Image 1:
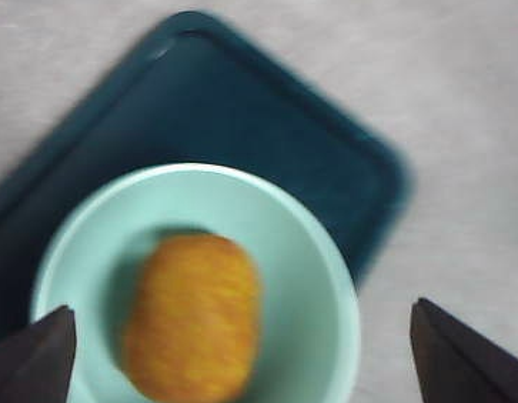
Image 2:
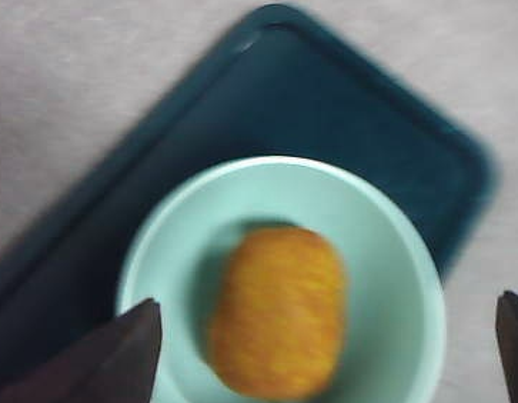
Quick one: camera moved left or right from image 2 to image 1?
right
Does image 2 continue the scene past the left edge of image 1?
yes
